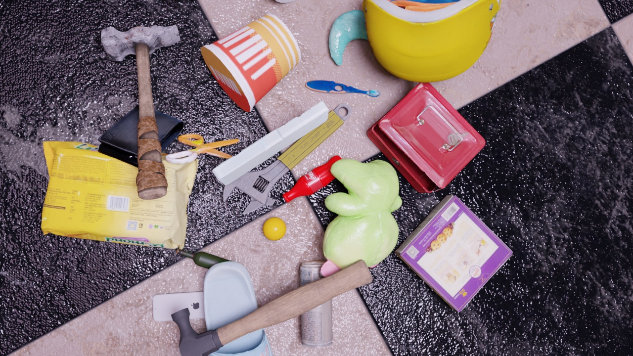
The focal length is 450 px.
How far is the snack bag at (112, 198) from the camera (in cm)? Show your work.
Opposite edges: (47, 185), (188, 202)
Actual size across the line of sight ≈ 23.0 cm
Apparent size = sqrt((188 - 47)^2 + (202 - 185)^2) = 142 px
Distance from the camera = focal length * actual size / apparent size = 450 * 23.0 / 142 = 72.9 cm
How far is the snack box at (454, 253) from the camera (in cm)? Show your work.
Opposite edges: (421, 222), (485, 283)
Actual size across the line of sight ≈ 15.5 cm
Apparent size = sqrt((485 - 421)^2 + (283 - 222)^2) = 88 px
Distance from the camera = focal length * actual size / apparent size = 450 * 15.5 / 88 = 79.3 cm
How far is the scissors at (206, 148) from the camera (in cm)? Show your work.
Opposite edges: (165, 156), (231, 156)
Actual size across the line of sight ≈ 10.8 cm
Apparent size = 231 - 165 = 66 px
Distance from the camera = focal length * actual size / apparent size = 450 * 10.8 / 66 = 73.6 cm
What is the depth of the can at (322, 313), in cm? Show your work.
Opposite edges: (315, 261), (316, 346)
Actual size across the line of sight ≈ 14.5 cm
Apparent size = sqrt((316 - 315)^2 + (346 - 261)^2) = 85 px
Distance from the camera = focal length * actual size / apparent size = 450 * 14.5 / 85 = 76.8 cm
